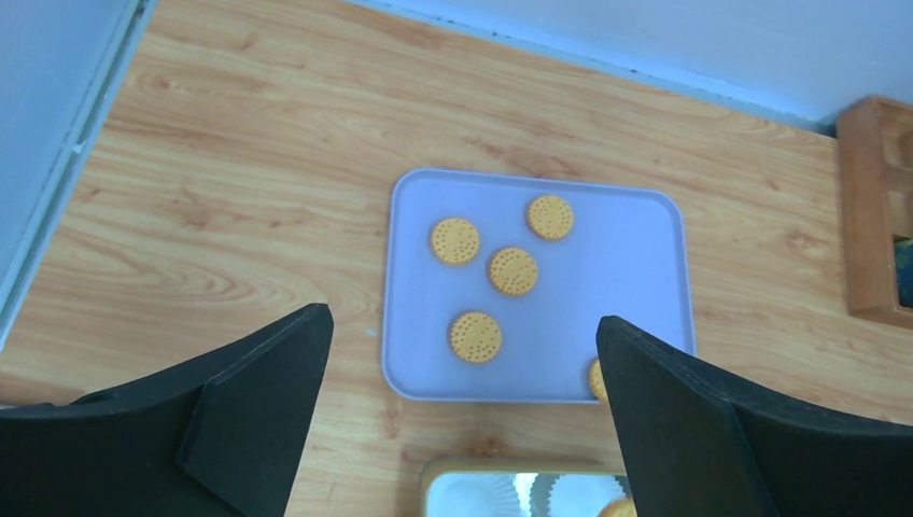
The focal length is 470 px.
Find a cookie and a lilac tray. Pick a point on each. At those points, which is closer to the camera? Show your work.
Cookie: at (474, 329), depth: about 43.1 cm
Lilac tray: at (613, 269), depth: about 47.8 cm
Comparison: 43.1 < 47.8
Closer: cookie
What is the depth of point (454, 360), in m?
0.428
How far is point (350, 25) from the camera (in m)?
0.503
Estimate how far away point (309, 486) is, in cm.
38.5
